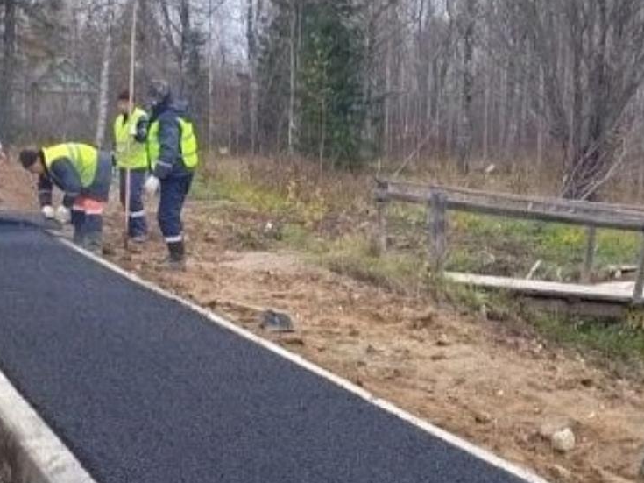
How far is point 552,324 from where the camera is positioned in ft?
35.5

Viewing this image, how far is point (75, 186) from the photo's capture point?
12.2 metres

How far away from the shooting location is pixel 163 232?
1192 centimetres

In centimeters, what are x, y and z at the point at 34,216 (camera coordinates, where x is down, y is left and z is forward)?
(-27, 314, 1296)

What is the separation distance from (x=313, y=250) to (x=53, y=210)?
3076 mm

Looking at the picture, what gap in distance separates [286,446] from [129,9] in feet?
121

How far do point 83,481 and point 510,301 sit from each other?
6.94 meters

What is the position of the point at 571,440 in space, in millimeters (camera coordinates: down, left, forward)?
(1068, -1334, 6731)

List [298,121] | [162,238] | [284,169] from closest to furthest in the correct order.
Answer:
[162,238] < [284,169] < [298,121]

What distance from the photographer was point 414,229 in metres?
16.4

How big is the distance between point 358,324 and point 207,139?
3002cm

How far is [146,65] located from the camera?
132 ft

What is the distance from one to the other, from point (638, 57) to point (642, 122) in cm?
582

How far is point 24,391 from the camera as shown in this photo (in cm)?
603

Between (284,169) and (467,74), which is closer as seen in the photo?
(284,169)

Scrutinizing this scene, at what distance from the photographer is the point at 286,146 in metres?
33.9

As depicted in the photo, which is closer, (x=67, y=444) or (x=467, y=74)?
(x=67, y=444)

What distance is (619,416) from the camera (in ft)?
24.9

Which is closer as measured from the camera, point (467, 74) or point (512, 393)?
point (512, 393)

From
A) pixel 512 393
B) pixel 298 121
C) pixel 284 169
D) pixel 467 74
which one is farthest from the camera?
pixel 467 74

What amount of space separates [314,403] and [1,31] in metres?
31.3

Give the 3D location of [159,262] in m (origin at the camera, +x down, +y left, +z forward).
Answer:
(0.22, 1.65, 12.21)

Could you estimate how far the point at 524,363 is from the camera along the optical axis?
8.79 metres
